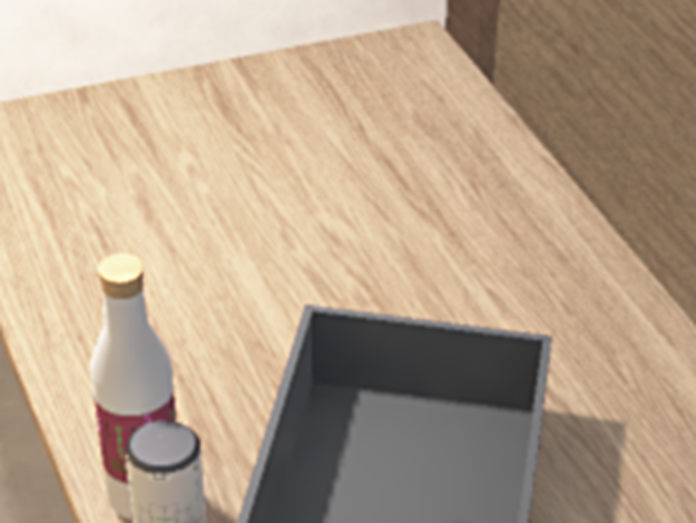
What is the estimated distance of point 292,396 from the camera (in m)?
1.339

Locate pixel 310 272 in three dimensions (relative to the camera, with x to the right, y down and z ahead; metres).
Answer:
(-0.035, 0.011, 1.558)

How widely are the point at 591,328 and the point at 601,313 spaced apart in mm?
24

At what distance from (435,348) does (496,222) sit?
271 millimetres

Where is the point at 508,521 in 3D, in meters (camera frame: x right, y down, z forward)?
(0.128, 0.208, 1.310)

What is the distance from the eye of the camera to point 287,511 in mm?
1318

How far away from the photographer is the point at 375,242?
159.5cm

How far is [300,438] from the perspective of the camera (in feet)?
4.536

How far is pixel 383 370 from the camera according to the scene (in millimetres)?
1413

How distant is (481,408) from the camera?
1.413m

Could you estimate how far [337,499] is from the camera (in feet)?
4.361

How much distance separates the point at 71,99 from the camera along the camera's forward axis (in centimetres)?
177.5
